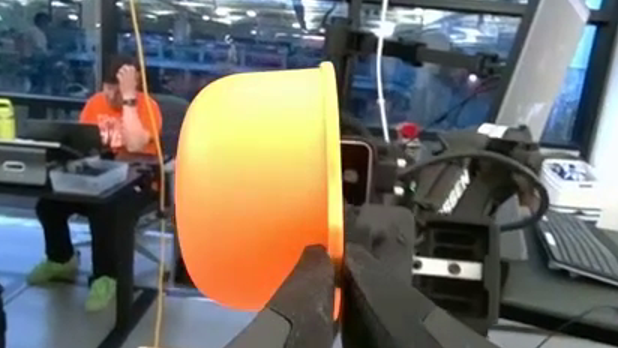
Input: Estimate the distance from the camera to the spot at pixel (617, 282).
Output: 95.8 centimetres
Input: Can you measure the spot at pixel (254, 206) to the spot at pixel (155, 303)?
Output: 247.9 centimetres
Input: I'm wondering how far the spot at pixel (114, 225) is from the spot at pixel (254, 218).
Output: 209.2 centimetres
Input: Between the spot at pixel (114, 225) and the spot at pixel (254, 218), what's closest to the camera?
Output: The spot at pixel (254, 218)
